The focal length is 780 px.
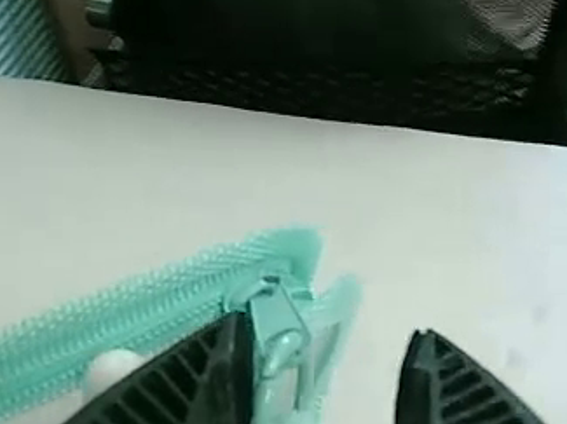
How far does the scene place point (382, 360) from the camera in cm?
32.4

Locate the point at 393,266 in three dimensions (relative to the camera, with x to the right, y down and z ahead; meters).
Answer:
(0.049, 0.024, 0.351)

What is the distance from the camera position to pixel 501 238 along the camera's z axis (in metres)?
0.36

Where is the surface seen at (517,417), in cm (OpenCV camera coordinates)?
(3.2, 2.8, 10.6)

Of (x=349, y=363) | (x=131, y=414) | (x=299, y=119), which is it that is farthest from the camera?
(x=299, y=119)

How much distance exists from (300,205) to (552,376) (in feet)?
0.44

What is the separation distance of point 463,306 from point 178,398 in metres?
0.24

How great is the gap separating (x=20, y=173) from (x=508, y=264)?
0.778 ft

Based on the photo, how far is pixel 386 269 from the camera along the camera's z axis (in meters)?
0.35

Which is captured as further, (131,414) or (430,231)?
(430,231)

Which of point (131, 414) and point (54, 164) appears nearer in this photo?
point (131, 414)

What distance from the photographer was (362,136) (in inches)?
15.62

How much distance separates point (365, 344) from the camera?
0.33m

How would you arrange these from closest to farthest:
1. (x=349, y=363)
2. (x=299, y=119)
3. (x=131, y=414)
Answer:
1. (x=131, y=414)
2. (x=349, y=363)
3. (x=299, y=119)

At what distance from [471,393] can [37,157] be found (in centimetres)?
32.4

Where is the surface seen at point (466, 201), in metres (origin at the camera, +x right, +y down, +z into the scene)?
(0.087, -0.005, 0.371)

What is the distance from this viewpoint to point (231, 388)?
0.13 meters

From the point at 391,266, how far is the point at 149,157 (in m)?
0.13

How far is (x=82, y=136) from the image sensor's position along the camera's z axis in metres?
0.40

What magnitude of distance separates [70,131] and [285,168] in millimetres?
113

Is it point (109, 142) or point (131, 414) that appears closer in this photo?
point (131, 414)

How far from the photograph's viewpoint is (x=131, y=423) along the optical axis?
0.357ft

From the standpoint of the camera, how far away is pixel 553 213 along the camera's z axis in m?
0.36
